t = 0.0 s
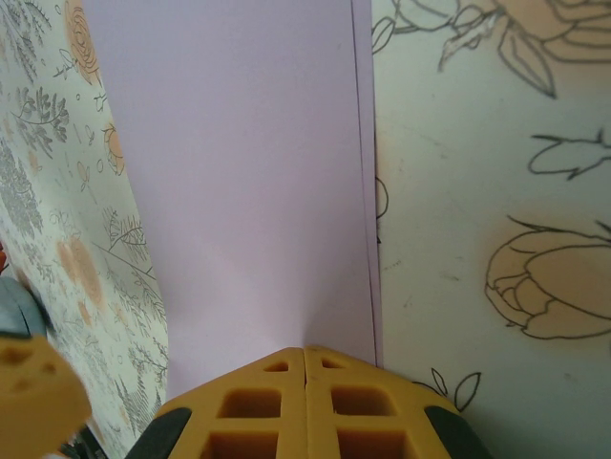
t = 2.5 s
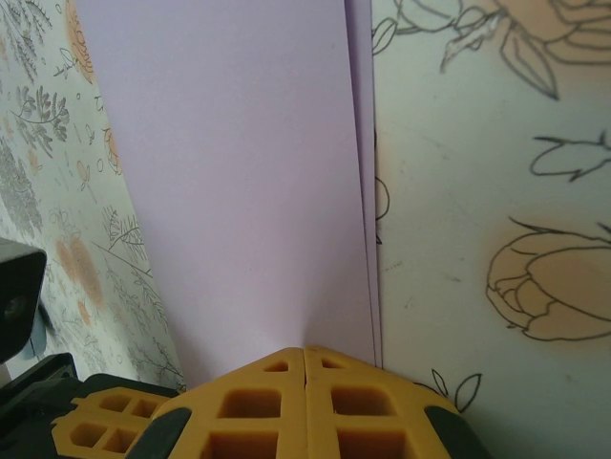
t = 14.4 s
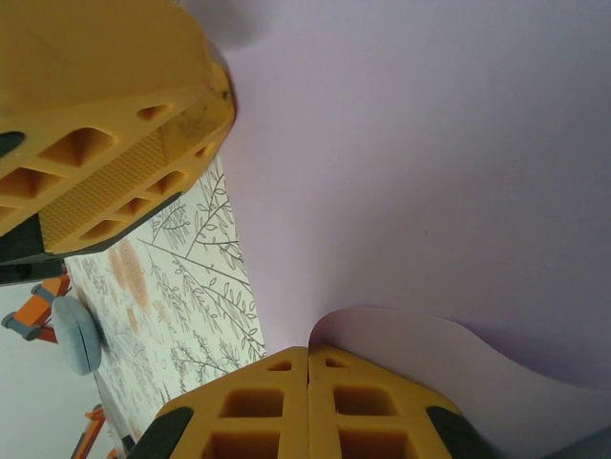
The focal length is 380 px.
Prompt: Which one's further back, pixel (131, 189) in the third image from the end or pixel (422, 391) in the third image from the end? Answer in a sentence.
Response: Out of pixel (131, 189) in the third image from the end and pixel (422, 391) in the third image from the end, the one further from the camera is pixel (131, 189) in the third image from the end.

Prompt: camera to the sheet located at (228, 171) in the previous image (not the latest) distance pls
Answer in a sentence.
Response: Looking through the camera, the sheet located at (228, 171) in the previous image (not the latest) is about 92 mm away.

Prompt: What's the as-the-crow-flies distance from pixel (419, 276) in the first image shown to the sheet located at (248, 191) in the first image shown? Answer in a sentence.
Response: From pixel (419, 276) in the first image shown to the sheet located at (248, 191) in the first image shown it is 45 mm.

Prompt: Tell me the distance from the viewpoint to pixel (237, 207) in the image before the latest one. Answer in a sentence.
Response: Pixel (237, 207) in the image before the latest one appears at a camera distance of 94 mm.

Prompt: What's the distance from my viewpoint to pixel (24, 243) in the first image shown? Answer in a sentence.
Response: The photo places pixel (24, 243) in the first image shown at a depth of 353 mm.

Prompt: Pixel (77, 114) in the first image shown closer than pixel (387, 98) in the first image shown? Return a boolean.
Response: False

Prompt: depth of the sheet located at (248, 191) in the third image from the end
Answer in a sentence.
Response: The depth of the sheet located at (248, 191) in the third image from the end is 89 mm.

